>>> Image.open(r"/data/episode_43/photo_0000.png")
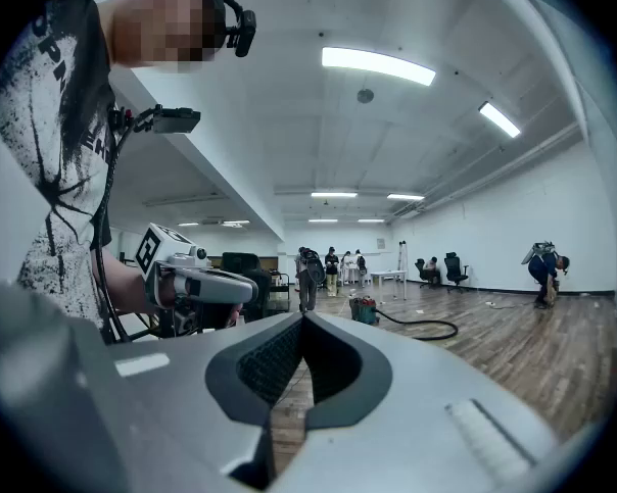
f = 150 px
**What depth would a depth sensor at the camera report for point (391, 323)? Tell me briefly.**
Depth: 2.32 meters.

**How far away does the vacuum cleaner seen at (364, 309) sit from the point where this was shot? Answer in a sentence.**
Its depth is about 2.43 meters.

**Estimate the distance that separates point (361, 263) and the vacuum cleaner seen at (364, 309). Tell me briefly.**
Roughly 3.95 meters in a straight line.

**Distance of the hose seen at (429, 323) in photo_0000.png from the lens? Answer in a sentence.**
That's 2.03 meters.

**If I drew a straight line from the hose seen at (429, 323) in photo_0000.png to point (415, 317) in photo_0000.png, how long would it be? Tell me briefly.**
0.33 meters or so.

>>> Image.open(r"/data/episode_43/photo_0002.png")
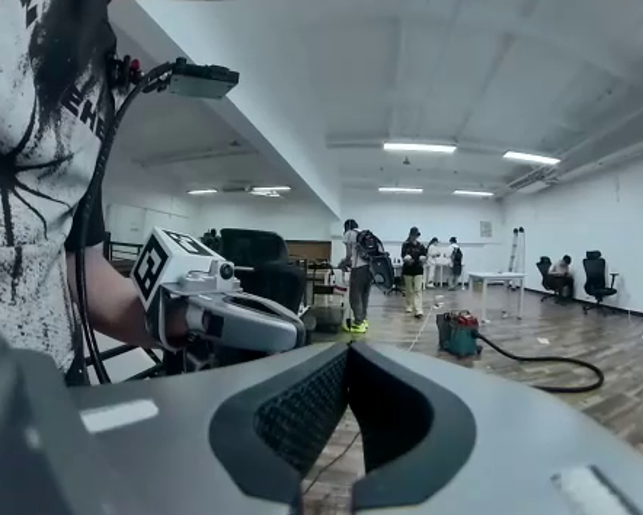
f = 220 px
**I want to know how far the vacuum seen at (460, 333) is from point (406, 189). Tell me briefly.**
About 4.35 meters.

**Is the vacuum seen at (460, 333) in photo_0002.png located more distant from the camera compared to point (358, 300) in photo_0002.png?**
no

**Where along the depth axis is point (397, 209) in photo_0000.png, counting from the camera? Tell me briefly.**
6.16 meters, roughly.

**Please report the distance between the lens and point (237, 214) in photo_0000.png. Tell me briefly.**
5.83 meters or so.

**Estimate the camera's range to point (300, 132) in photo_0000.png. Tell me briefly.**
Maybe 2.73 meters.

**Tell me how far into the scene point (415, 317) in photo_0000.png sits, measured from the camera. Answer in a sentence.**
That's 2.35 meters.

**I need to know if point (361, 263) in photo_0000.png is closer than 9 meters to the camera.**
yes

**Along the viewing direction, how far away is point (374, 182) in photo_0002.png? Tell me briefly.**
5.56 meters, roughly.

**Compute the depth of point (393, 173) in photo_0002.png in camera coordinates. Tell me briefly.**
Depth: 5.45 meters.

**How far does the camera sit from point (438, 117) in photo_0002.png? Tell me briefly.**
Roughly 3.18 meters from the viewpoint.

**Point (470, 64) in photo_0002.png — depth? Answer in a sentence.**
That's 1.91 meters.

